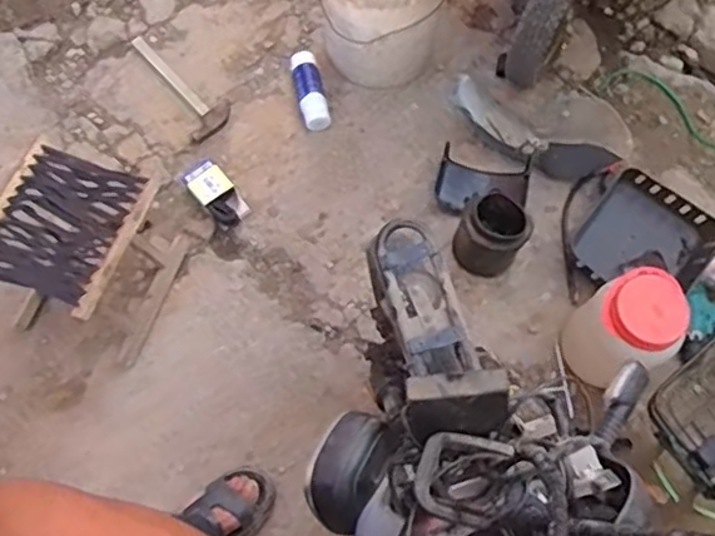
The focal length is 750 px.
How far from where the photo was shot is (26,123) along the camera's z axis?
1784 mm

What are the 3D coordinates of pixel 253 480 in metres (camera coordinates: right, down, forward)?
(-0.198, 0.405, 1.441)

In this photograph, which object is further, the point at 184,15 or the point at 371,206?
the point at 184,15

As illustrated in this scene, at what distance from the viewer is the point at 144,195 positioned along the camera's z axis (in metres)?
1.364

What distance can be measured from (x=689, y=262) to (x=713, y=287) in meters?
0.089

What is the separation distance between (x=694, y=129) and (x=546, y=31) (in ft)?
1.837

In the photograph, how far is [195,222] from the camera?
1.686m

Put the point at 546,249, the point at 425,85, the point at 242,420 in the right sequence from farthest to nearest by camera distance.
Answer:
the point at 425,85
the point at 546,249
the point at 242,420

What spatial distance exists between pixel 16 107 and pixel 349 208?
84.7cm

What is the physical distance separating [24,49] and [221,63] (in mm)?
495

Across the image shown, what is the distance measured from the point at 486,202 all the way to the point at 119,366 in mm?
834

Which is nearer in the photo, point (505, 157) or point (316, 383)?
point (316, 383)

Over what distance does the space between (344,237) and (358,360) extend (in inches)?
11.08

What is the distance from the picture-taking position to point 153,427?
151.5 cm

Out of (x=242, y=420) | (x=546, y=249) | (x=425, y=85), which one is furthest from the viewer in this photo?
(x=425, y=85)

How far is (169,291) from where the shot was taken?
63.75 inches

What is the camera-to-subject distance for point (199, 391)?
1.548 meters

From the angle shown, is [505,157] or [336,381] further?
[505,157]

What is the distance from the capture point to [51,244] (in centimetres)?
136.3

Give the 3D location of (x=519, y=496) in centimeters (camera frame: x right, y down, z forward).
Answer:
(14.6, 20.6, 68.2)

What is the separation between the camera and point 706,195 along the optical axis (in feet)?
5.779

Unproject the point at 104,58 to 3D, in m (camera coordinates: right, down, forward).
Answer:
(-0.633, -0.525, 1.874)

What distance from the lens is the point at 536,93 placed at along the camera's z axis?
1.889 m
